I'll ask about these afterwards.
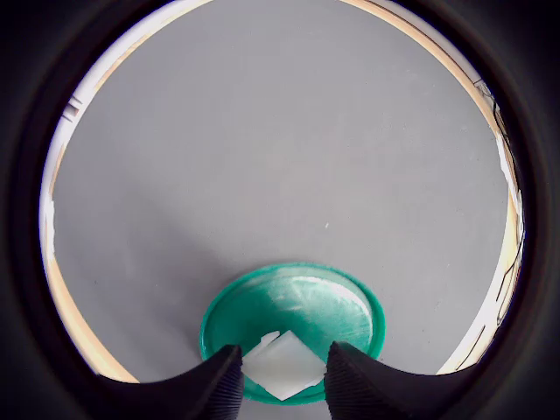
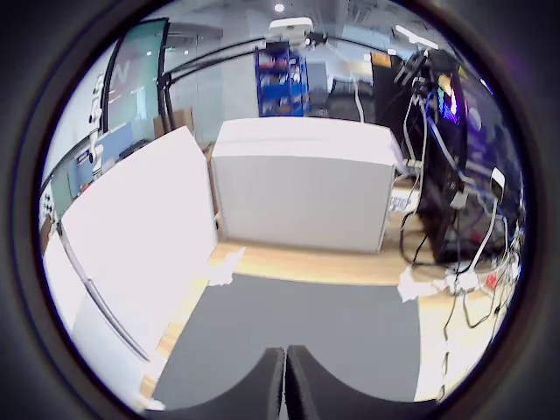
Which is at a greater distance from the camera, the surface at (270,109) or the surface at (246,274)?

The surface at (270,109)

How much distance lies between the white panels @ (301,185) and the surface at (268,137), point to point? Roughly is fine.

0.11 m

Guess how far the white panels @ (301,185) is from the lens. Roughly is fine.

0.44 m

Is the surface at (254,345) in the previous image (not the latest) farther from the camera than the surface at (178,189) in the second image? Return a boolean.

False

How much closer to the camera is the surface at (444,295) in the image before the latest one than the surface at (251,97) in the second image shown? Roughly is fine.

3.75 m

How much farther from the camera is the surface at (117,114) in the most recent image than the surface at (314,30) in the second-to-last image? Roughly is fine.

1.50 m

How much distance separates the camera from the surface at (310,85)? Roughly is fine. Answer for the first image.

0.11 m

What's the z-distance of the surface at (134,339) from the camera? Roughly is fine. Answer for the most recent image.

0.23 m

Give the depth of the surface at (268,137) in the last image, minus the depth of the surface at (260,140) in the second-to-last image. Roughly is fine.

0.33 m

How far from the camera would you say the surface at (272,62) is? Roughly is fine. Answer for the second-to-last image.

0.11 m

